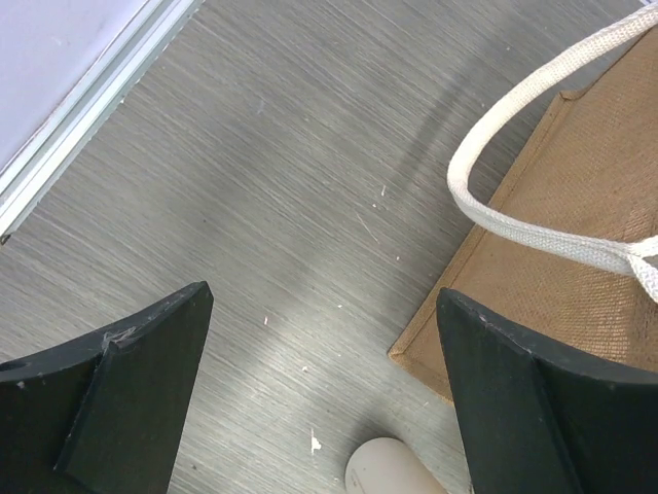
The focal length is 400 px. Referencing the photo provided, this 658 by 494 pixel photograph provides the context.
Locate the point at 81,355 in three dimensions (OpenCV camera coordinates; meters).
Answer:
(-0.050, 0.022, 0.080)

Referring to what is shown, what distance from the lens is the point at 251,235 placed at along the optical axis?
1.209ft

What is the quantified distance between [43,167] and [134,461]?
0.377 m

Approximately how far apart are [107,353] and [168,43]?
0.378m

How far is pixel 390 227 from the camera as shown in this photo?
15.29 inches

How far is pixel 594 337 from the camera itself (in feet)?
0.631

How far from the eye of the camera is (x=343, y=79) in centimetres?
39.2

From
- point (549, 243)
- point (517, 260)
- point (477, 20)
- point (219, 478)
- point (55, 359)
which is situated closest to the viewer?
point (55, 359)

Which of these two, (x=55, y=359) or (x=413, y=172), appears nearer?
(x=55, y=359)

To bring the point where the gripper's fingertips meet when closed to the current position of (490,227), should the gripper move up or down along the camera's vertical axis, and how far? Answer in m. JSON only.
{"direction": "up", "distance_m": 0.030}

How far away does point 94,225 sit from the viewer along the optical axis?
35.2 centimetres

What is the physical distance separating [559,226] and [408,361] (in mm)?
176

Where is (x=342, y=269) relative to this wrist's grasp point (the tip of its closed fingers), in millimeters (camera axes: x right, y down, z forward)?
(15, 2, 229)

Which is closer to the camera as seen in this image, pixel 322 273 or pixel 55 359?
pixel 55 359

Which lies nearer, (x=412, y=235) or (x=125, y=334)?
(x=125, y=334)

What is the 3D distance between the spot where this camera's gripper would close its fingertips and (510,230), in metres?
0.136

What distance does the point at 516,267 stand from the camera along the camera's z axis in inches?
11.77

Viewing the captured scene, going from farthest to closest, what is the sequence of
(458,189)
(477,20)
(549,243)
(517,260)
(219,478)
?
(477,20) > (219,478) > (517,260) > (458,189) > (549,243)

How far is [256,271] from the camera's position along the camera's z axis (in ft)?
1.204

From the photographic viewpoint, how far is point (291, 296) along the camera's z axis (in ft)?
1.214

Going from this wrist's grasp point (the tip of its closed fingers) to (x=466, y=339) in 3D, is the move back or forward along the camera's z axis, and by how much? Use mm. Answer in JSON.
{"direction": "back", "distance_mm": 31}

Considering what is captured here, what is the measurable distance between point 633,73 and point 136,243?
1.369 feet

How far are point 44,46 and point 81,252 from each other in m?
0.181

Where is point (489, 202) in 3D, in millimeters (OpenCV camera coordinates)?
(162, -47, 405)

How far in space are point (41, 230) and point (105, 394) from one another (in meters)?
0.344

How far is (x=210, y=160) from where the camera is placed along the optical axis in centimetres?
36.8

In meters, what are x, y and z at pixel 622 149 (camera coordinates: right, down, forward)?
(0.189, -0.064, 0.256)
